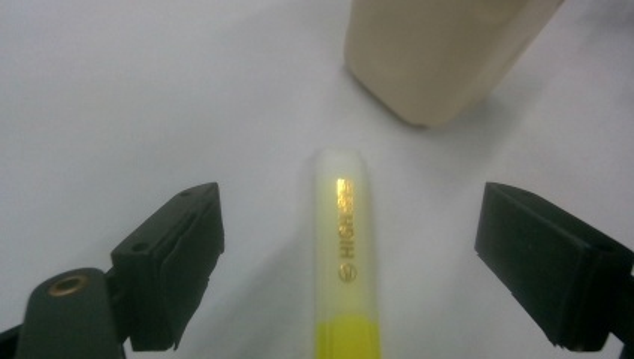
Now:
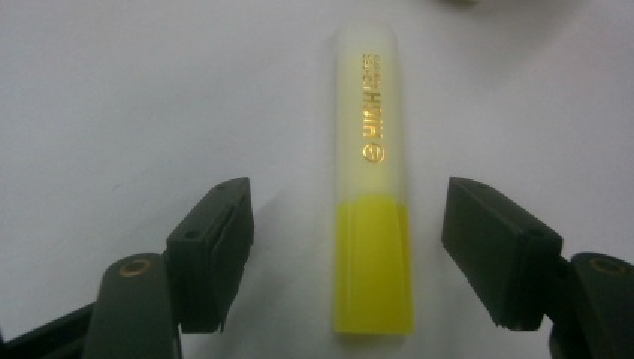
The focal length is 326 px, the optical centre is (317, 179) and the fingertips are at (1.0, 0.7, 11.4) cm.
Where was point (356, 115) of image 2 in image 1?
[333, 236]
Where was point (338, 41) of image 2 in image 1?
[316, 165]
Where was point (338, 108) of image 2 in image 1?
[317, 228]
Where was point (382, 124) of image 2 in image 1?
[354, 245]
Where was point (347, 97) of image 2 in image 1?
[325, 219]
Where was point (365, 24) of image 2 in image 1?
[339, 151]
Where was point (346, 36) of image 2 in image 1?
[322, 163]
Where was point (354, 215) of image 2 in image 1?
[331, 331]
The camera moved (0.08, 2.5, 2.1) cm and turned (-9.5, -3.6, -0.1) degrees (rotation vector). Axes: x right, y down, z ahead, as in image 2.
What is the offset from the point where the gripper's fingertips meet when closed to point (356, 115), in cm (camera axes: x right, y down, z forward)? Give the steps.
In image 1: (333, 236)
Lens distortion: small
With the camera's turn undone = (333, 236) rotated by (9.5, 3.6, 0.1) degrees = (353, 182)
Parallax in y = 182 - 115 = 67 px
Pixels from centre = 182 - 179 = 3 px
Depth = (focal length * move down - pixels from centre * move ahead) / parallax = (326 * 2.5 - 3 * 2.1) / 67 = (815 - 6.3) / 67 = 808.7 / 67 = 12.1 cm
Right of the camera = (x - centre x) * depth / focal length = (356 - 317) * 12.1 / 326 = 1.4 cm
Down from the camera = (y - centre y) * depth / focal length = (115 - 179) * 12.1 / 326 = -2.4 cm
From the fingertips = (right, down, depth) - fingertips = (1.4, -2.4, 12.1) - (1.0, 0.7, 11.4) = (0.4, -3.1, 0.7) cm
Between the fingers? no
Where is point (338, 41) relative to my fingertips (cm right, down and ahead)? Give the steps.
In image 1: (316, 165)
Lens distortion: small
With the camera's turn undone = (316, 165) rotated by (9.5, 3.6, 0.1) degrees = (337, 110)
Parallax in y = 110 - 41 = 69 px
Pixels from centre = 110 - 179 = -69 px
Depth = (focal length * move down - pixels from centre * move ahead) / parallax = (326 * 2.5 - (-69) * 2.1) / 69 = (815 - (-144.9)) / 69 = 959.9 / 69 = 13.9 cm
Right of the camera = (x - centre x) * depth / focal length = (338 - 317) * 13.9 / 326 = 0.9 cm
Down from the camera = (y - centre y) * depth / focal length = (41 - 179) * 13.9 / 326 = -5.9 cm
From the fingertips = (right, down, depth) - fingertips = (0.9, -5.9, 13.9) - (1.0, 0.7, 11.4) = (-0.1, -6.6, 2.5) cm
Between the fingers? no
